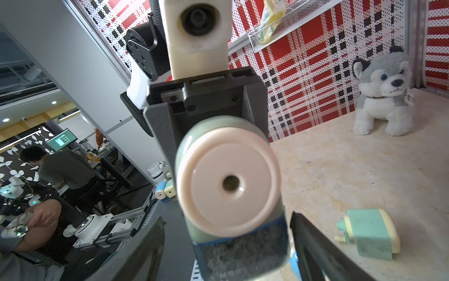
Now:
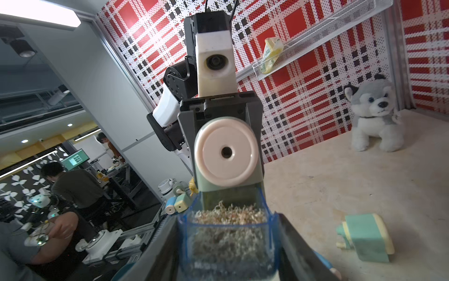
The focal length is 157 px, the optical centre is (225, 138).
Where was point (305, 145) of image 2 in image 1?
[302, 127]
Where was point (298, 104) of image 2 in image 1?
[298, 81]
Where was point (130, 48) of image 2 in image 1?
[100, 10]
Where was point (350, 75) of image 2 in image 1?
[359, 48]
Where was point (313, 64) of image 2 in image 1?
[319, 34]
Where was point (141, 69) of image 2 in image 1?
[116, 37]
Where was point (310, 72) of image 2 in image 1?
[314, 43]
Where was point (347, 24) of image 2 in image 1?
out of view
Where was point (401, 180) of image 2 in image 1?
[408, 168]
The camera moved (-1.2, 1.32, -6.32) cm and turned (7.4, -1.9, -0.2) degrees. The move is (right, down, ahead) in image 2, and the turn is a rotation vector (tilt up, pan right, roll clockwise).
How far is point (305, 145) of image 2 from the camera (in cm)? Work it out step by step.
Same point in image 1: (302, 127)
Lens distortion: small
Corrected for the turn = (302, 127) rotated by (-7.4, 1.9, 0.2) degrees = (309, 148)
Shift in x = 309 - 305 = 4 px, too small to triangulate
Depth: about 81.2 cm
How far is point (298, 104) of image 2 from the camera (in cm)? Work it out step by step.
Same point in image 1: (298, 81)
Lens distortion: small
Corrected for the turn = (298, 81) rotated by (-7.4, 1.9, 0.2) degrees = (302, 103)
Shift in x = 302 - 298 = 4 px, too small to triangulate
Depth: about 73.3 cm
